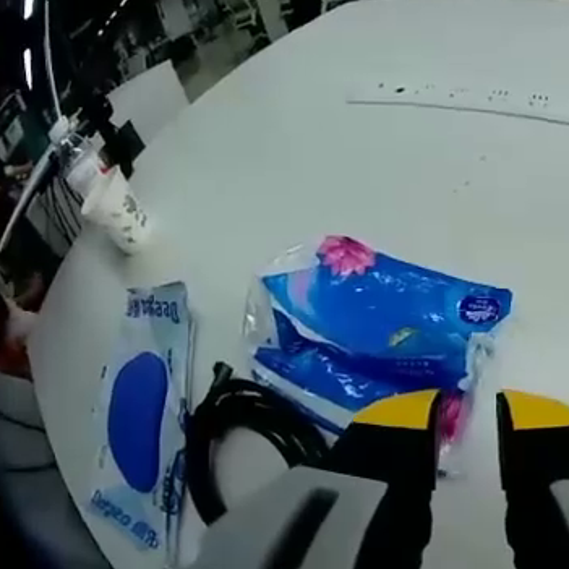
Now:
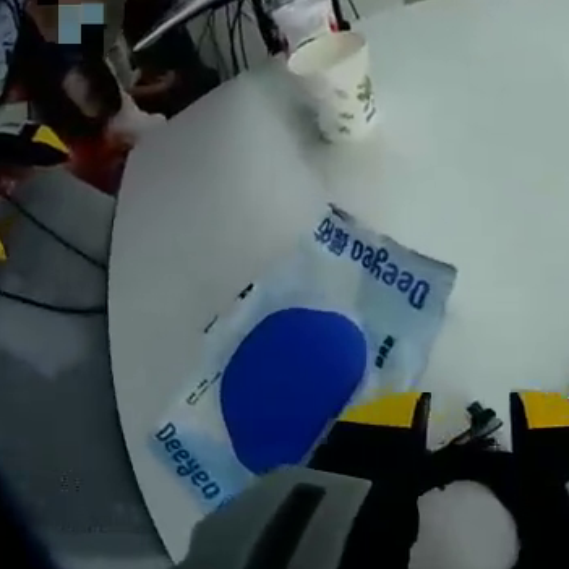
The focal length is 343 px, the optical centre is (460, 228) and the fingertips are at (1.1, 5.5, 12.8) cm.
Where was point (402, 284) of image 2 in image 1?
[166, 311]
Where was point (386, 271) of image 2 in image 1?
[156, 307]
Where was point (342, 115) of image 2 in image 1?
[124, 230]
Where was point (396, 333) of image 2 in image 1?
[171, 344]
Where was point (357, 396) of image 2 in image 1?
[167, 399]
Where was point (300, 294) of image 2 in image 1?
[126, 354]
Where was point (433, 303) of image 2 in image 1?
[182, 313]
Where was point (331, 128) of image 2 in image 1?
[124, 243]
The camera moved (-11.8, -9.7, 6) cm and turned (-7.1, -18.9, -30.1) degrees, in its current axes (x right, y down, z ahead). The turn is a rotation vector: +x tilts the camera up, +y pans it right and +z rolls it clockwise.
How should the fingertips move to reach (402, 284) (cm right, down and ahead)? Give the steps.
In image 1: (166, 311)
Lens distortion: too large to triangulate
Depth by eye ≈ 18.2 cm
Right of the camera = (x - centre x) * depth / focal length = (402 - 460) * 18.2 / 343 = -3.1 cm
Down from the camera = (y - centre y) * depth / focal length = (284 - 228) * 18.2 / 343 = 3.0 cm
From the fingertips = (right, down, depth) - fingertips = (-3.1, 3.0, 18.2) - (1.1, 5.5, 12.8) = (-4.2, -2.5, 5.4) cm
Between the fingers? no
